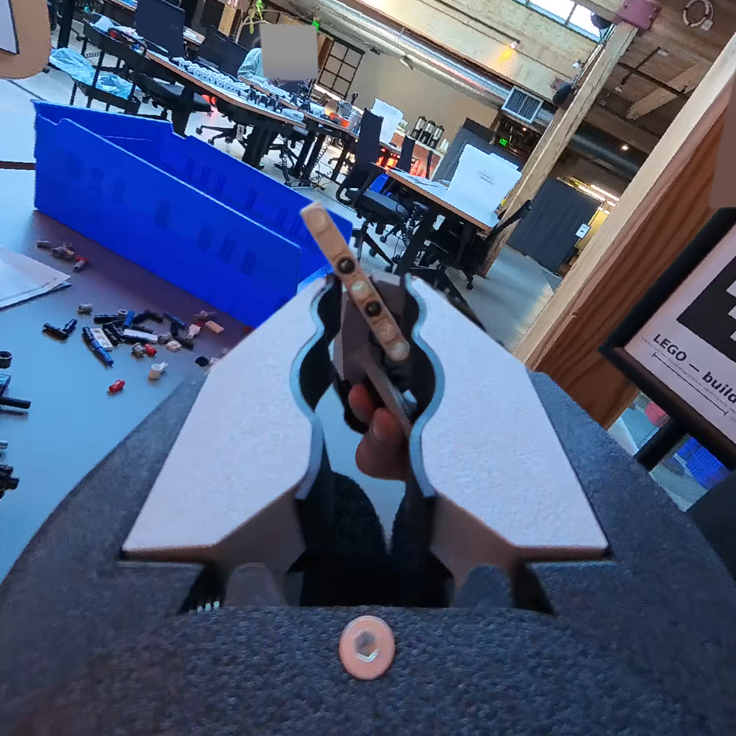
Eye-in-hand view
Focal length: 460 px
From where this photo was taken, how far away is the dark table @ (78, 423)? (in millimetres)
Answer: The dark table @ (78, 423) sits about 278 mm away.
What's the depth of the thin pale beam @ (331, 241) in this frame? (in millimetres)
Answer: It's roughly 134 mm from the lens.
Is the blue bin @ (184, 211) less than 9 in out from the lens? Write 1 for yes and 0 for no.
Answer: 0
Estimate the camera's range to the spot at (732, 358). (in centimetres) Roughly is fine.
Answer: Roughly 50 cm.
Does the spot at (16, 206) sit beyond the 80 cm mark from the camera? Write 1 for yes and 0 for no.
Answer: 0
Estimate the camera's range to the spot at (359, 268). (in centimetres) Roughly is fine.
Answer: Close to 14 cm.
